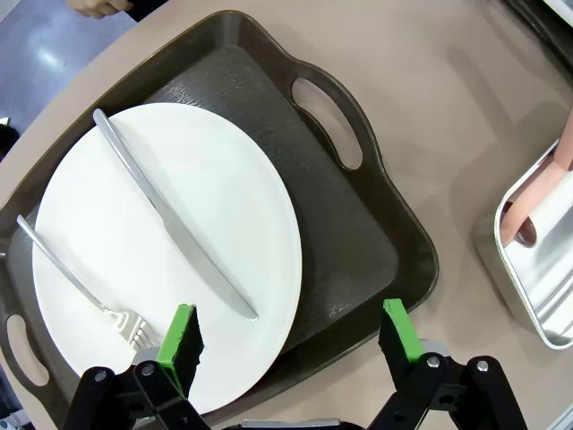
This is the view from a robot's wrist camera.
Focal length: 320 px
Q: Is point 81,296 out past 11 cm from the camera?
A: Yes
Q: What depth does the camera see point 277,212 at, in cm?
A: 22.2
Q: Find the depth of point 492,107. In cm, please.
A: 23.4
